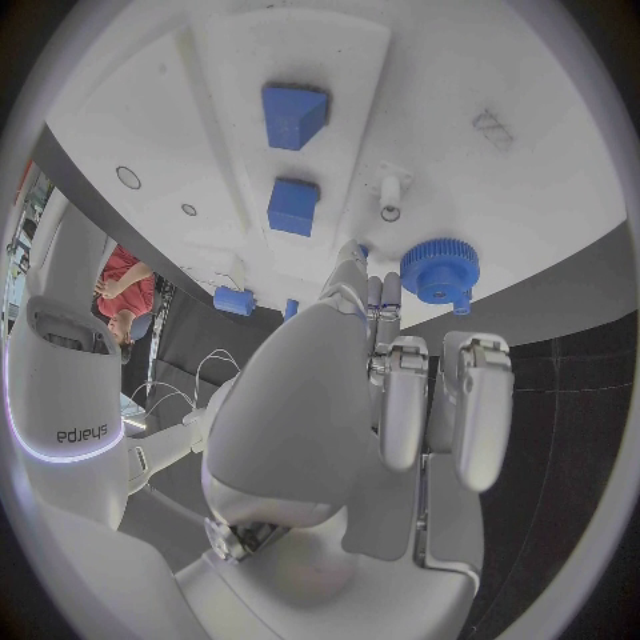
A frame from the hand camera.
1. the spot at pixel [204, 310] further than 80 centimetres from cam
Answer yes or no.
Yes.
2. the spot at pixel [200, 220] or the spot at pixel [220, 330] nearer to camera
spot at pixel [200, 220]
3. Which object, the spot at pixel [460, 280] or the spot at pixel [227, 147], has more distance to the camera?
spot at pixel [460, 280]
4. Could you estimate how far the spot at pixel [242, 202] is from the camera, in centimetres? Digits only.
10.3
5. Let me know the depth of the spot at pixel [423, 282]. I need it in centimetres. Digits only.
11.9
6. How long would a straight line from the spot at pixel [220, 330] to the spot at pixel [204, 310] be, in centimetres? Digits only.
18.5
